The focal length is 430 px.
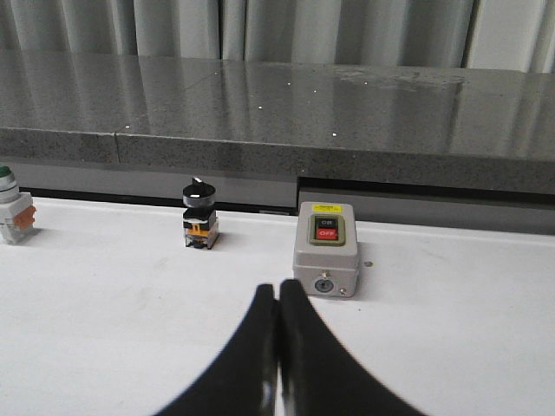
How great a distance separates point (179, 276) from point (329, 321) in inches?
6.12

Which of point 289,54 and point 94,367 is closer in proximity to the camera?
point 94,367

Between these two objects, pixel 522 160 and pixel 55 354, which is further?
pixel 522 160

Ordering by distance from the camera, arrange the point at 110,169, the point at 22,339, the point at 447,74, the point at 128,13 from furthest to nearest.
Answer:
the point at 128,13 > the point at 447,74 > the point at 110,169 > the point at 22,339

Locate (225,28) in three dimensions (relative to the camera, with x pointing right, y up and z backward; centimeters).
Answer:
(-12.1, 41.6, -105.1)

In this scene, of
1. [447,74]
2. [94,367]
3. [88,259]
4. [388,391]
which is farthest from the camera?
[447,74]

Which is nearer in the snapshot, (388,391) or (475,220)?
(388,391)

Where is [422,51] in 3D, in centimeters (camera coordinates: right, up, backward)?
(36.1, 35.7, -104.8)

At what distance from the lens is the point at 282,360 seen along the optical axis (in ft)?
0.297

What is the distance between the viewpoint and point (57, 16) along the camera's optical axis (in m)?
1.145

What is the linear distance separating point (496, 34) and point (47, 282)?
3.342 feet

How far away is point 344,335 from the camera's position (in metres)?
0.356

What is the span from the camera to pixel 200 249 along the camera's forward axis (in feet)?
1.539

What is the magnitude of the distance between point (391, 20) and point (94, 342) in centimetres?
96.8

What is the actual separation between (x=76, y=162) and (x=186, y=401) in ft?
1.794

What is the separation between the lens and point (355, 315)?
14.90 inches

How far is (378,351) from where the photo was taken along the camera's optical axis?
1.118 feet

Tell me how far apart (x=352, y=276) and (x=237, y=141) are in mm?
213

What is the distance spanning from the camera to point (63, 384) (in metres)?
0.309

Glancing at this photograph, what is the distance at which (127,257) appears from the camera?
45.2 centimetres

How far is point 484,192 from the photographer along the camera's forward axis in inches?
19.52

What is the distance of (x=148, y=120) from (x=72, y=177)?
12.4 cm

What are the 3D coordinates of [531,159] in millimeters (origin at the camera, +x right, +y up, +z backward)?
(273, 41, -459)
